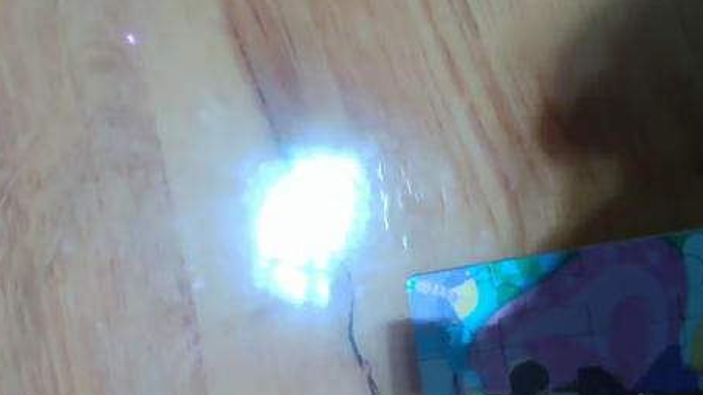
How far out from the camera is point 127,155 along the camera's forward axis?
0.840 ft

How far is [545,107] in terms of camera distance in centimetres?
24.1

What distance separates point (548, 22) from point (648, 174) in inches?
2.48

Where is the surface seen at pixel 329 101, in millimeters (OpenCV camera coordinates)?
(-8, -34, 249)

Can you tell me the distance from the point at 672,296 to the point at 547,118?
0.248ft

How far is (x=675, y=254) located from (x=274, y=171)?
14.3cm

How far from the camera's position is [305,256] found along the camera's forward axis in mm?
249

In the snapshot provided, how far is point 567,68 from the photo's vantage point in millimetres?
240

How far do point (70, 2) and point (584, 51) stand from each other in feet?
0.592

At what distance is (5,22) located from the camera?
0.857 ft

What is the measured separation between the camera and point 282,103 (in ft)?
0.822

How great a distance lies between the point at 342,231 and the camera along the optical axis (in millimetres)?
248

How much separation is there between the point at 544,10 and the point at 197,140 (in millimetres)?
129

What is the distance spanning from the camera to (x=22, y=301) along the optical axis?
26.0cm

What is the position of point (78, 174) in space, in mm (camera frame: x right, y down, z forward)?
(-96, -8, 258)

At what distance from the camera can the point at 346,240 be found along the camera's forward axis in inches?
9.75

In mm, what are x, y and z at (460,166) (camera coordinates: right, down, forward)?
(38, -11, 244)

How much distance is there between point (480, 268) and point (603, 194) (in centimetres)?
5.0
